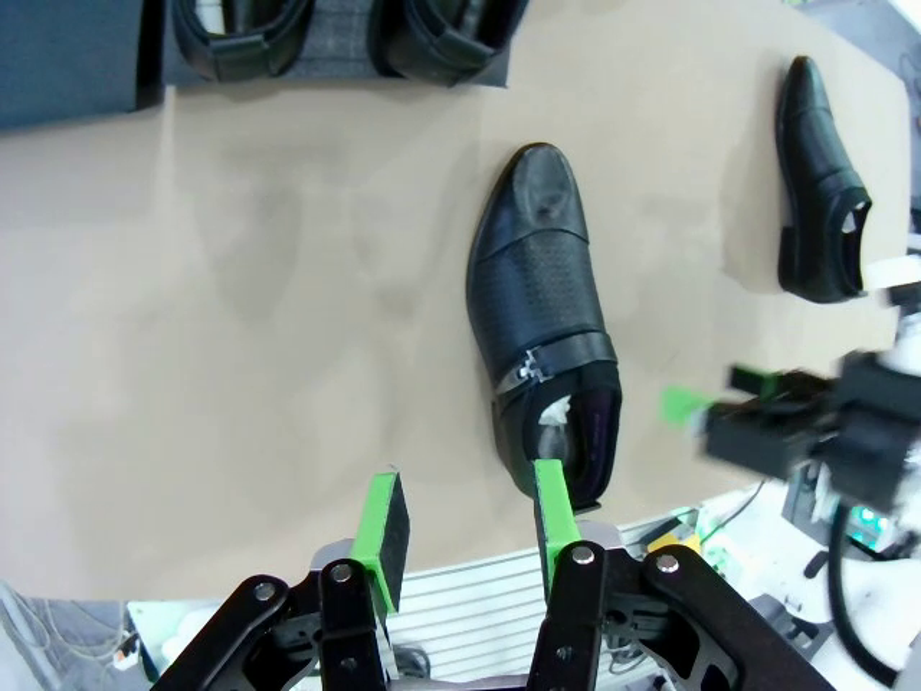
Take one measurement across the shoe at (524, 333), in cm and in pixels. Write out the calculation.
Actual size ≈ 9.4 cm
Endpoints: (477, 344), (601, 317)
Size in pixels = √((601 - 477)² + (344 - 317)²) = 127 px
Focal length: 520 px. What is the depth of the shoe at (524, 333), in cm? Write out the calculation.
Depth = focal length · actual size / size in pixels = 520 · 9.4 / 127 = 38.5 cm
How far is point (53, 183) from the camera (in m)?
0.278
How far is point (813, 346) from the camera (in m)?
0.559
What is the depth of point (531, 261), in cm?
36.0
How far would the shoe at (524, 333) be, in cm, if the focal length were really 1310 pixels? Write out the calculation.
Depth = focal length · actual size / size in pixels = 1310 · 9.4 / 127 = 97.0 cm
